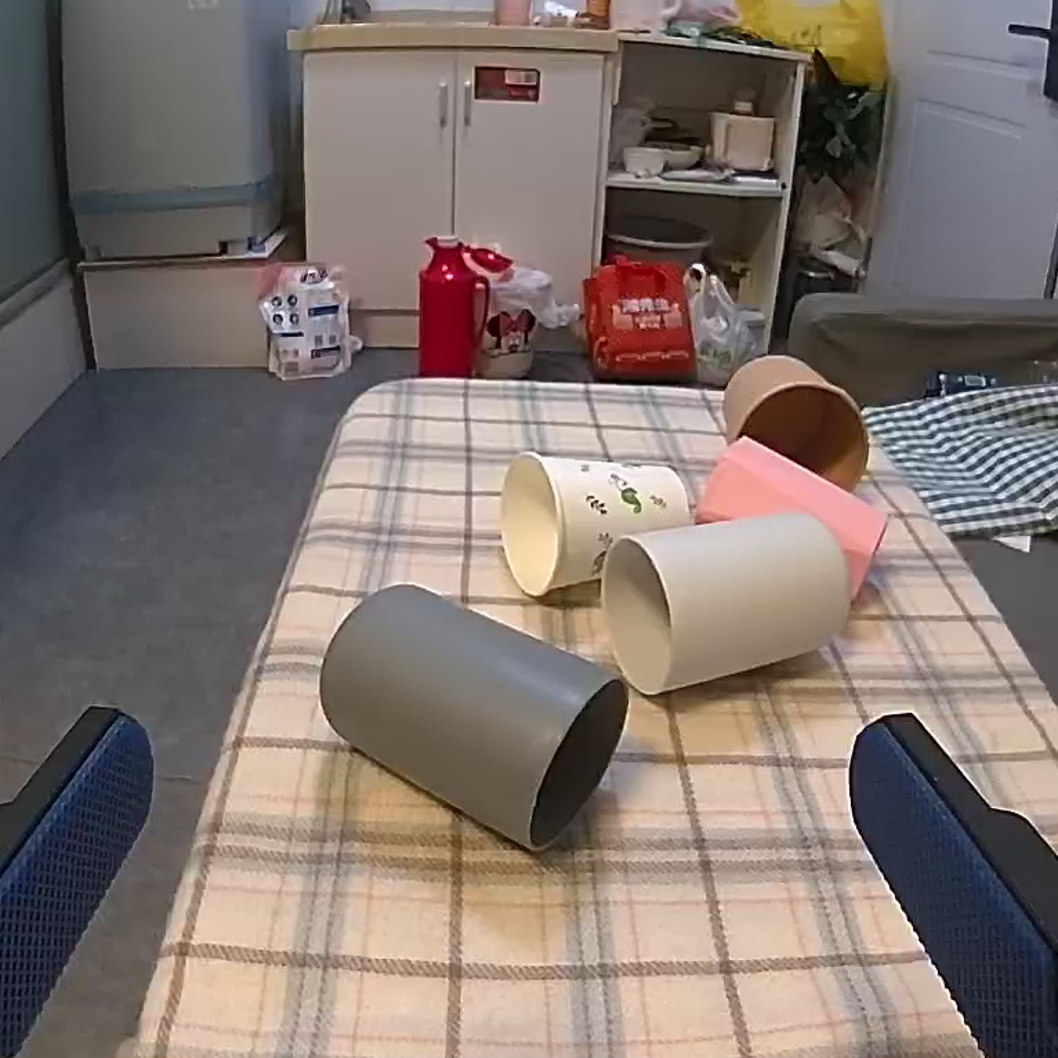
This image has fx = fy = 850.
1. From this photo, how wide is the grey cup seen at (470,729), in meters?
roughly 0.068 meters
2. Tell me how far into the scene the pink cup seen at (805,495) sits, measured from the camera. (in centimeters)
roughly 42.6 centimeters
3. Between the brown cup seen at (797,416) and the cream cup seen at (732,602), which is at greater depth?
the brown cup
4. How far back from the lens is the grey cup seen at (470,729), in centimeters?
roughly 27.9 centimeters
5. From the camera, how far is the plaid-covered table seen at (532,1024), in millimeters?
roughly 233 millimeters
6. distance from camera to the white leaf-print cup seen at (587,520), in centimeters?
roughly 40.7 centimeters
